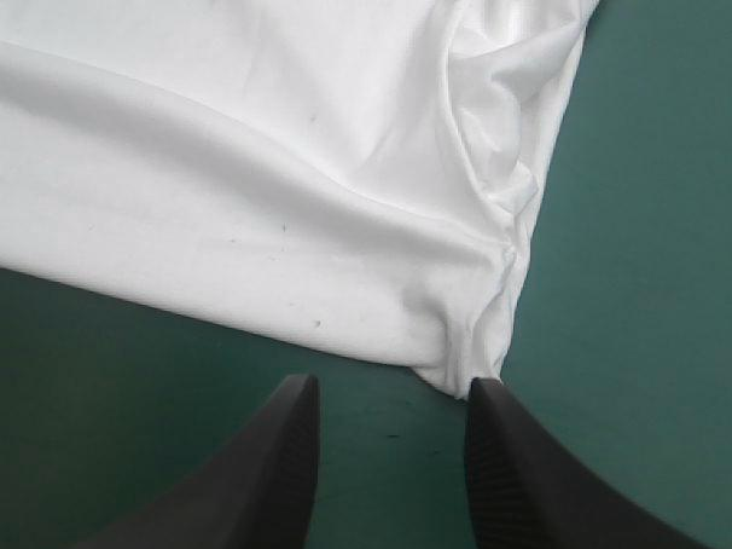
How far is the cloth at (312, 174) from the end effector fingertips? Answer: 18.6 centimetres.
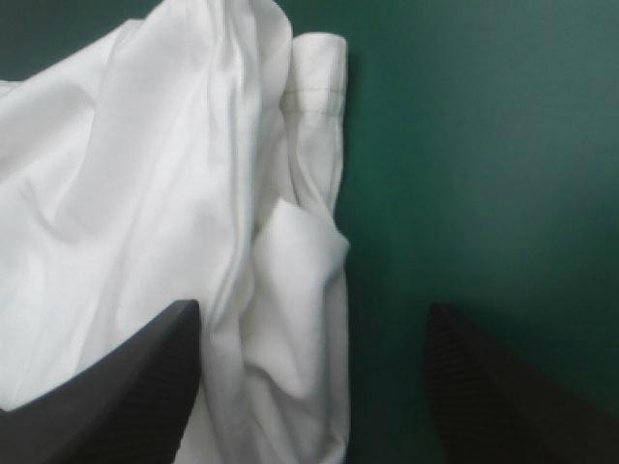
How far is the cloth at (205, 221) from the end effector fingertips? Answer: 4.0 centimetres.
